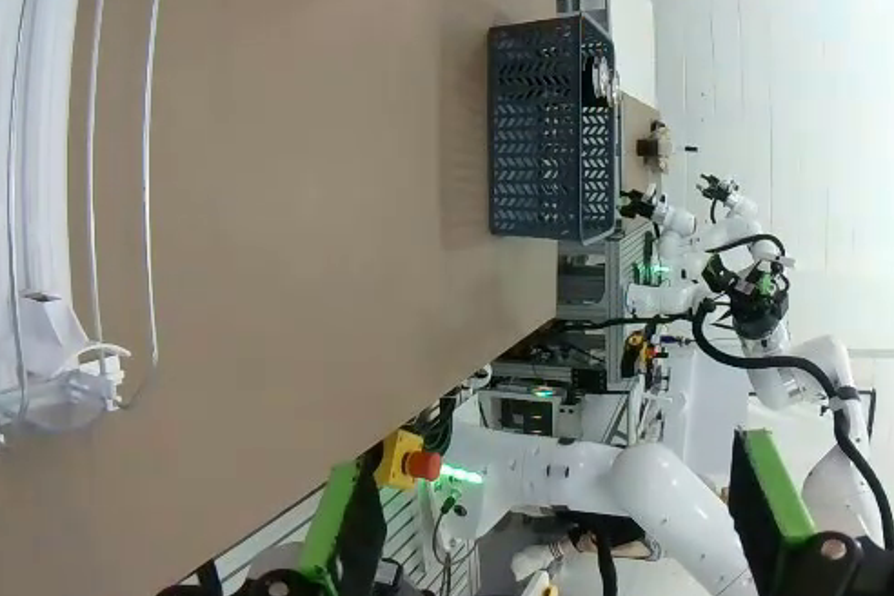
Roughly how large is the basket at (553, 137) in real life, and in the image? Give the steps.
True size ≈ 27.5 cm
Opposite edges: (551, 21), (554, 239)
Size in pixels = √((554 - 551)² + (239 - 21)²) = 218 px
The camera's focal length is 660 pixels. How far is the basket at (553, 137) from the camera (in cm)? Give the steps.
Depth = focal length × true size / size in pixels = 660 × 27.5 / 218 = 83.3 cm
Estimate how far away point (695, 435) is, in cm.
307.7
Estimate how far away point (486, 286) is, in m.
0.865
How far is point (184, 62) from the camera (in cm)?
36.2
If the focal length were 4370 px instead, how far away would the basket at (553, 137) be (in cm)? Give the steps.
Depth = focal length × true size / size in pixels = 4370 × 27.5 / 218 = 551.3 cm
